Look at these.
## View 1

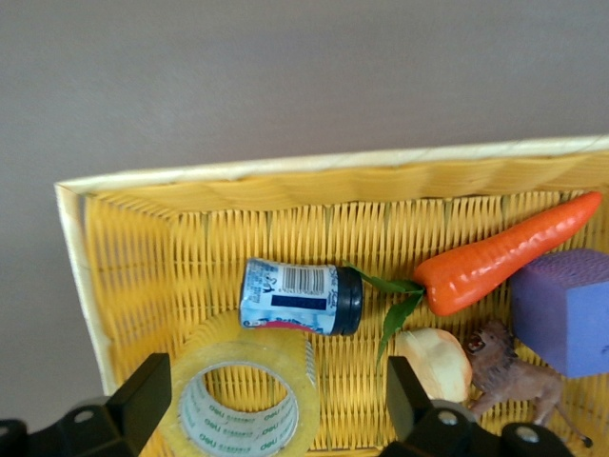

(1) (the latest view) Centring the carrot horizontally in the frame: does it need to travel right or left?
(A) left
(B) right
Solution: A
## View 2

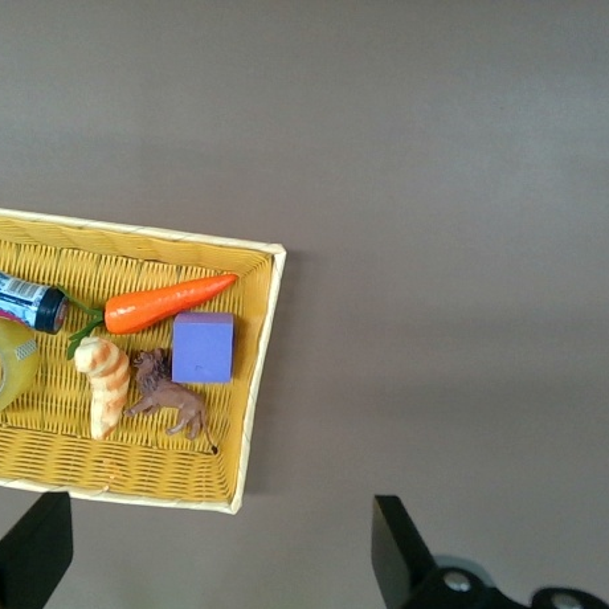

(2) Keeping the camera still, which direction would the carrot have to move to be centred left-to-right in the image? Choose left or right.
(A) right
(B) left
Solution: A
